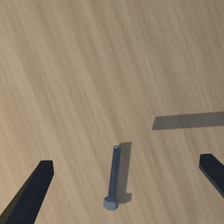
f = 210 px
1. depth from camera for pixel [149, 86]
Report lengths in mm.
Roughly 150 millimetres.
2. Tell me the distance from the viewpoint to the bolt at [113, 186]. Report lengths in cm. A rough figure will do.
Looks like 14 centimetres.
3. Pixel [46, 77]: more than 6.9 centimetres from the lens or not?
Yep
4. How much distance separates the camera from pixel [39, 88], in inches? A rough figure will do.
Approximately 6 inches.
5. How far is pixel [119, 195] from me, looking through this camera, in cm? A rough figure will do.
15 centimetres or so.
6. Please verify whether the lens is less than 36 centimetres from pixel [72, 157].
Yep
